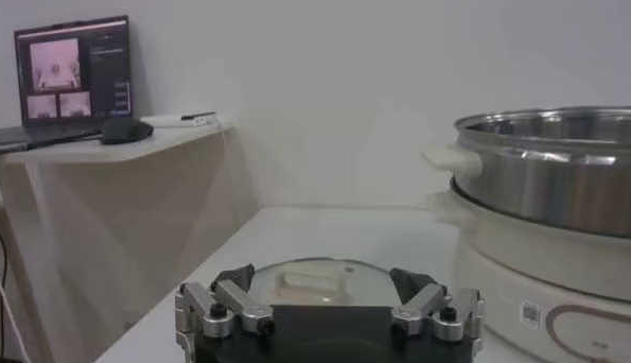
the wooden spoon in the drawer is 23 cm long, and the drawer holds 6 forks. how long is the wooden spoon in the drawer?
23 cm
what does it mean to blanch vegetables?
boil briefly, then cool in ice water
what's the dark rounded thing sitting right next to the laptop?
a black computer mouse
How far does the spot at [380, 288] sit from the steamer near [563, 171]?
~27.6 cm
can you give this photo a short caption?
gripper facing a lid and a cooker
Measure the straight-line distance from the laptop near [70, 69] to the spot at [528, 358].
~109.6 cm
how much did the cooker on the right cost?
can't tell from the photo
